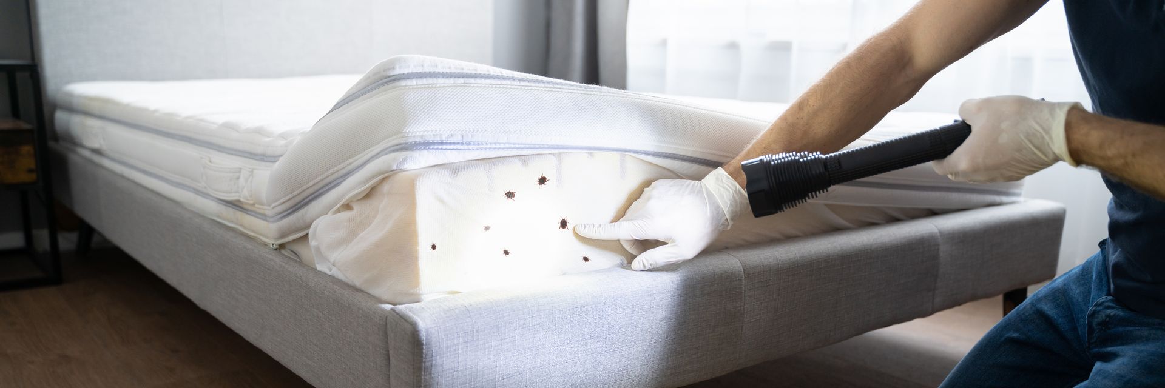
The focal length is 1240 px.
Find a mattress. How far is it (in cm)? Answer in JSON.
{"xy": [454, 168], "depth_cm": 154.8}
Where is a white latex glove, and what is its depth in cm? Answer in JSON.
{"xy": [675, 218], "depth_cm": 159.8}
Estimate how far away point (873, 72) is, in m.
1.659
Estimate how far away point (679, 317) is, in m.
1.629
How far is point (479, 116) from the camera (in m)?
1.557
